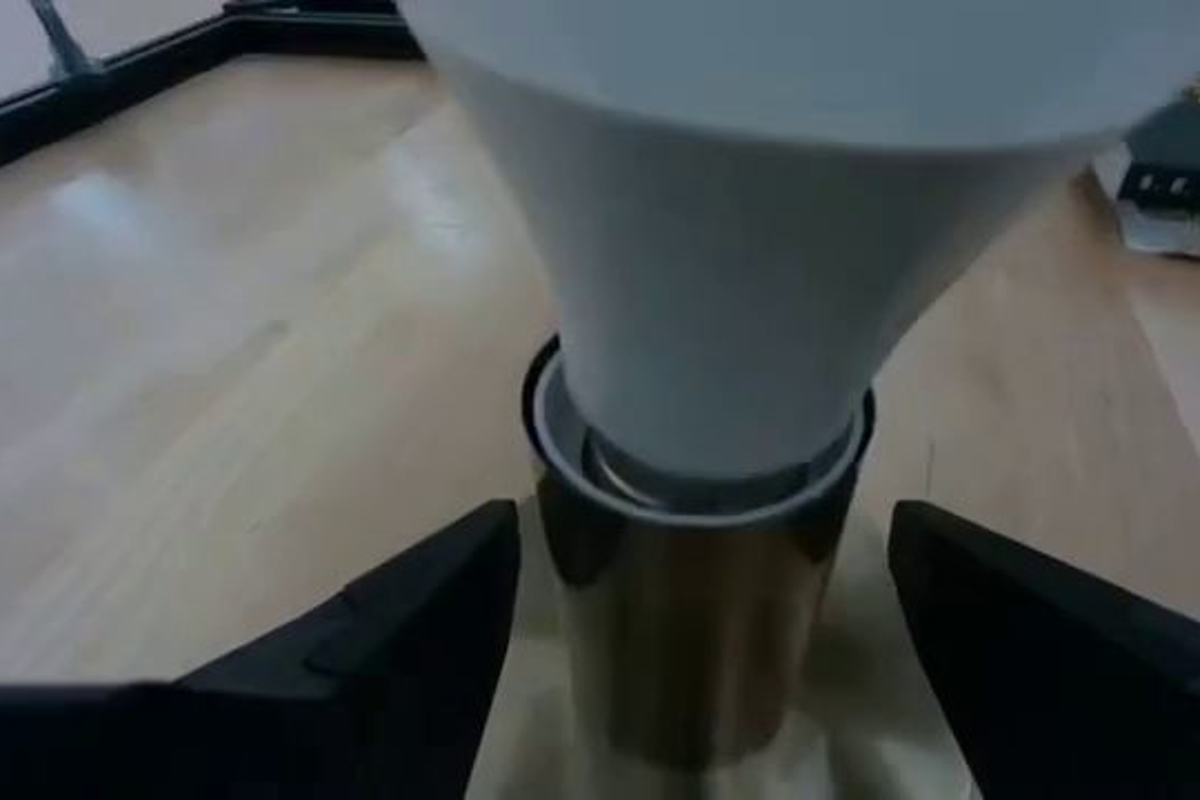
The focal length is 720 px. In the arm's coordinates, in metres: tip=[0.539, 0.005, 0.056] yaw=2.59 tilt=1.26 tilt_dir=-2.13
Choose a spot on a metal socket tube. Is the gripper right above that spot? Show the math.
Metal socket tube: pixel (690, 587)
Where the gripper would land: (690, 703)
Gap right in the picture ≈ -0.003 m
Gap up in the picture ≈ -0.017 m (as if seen from straight overhead; perspective puts the point's pixel above the landing spot)
Picture right, in the arm's axes = (cos(yaw), sin(yaw)) = (cos(2.59), sin(2.59)) = (-0.852, 0.524)
Picture up, in the arm's axes = (-sin(yaw), cos(yaw)) = (-0.524, -0.852)
Move = gap right * picture right + gap up * picture up = -0.003 * (-0.852, 0.524) + (-0.017) * (-0.524, -0.852) = (0.011, 0.013) m
Goal = tip + move = (0.539, 0.005) + (0.011, 0.013) = (0.550, 0.018) m
Distance to move = sqrt(0.011^2 + 0.013^2) = 0.017 m
Lined up (within 0.02 m)? 0.017 < 0.02, so yes
